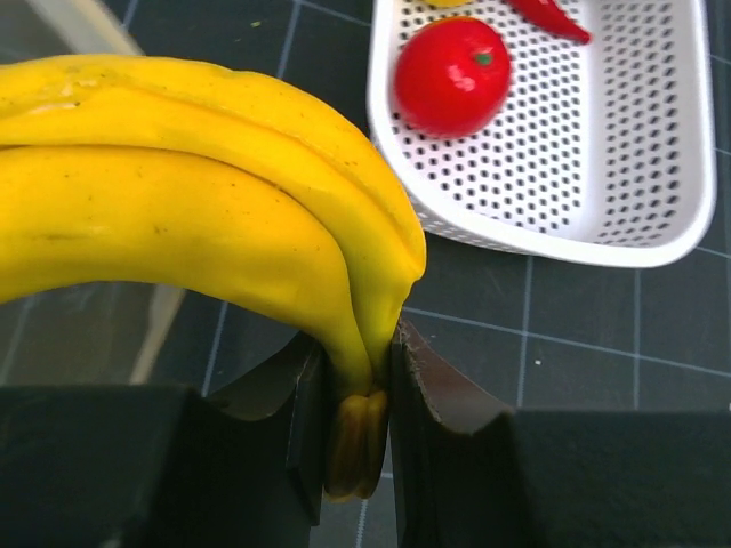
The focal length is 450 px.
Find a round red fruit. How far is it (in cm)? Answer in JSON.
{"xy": [452, 69], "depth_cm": 27.3}
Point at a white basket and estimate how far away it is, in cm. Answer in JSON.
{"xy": [592, 168], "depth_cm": 37.1}
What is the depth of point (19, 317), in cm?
24.4
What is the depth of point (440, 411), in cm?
7.1
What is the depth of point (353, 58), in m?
0.34
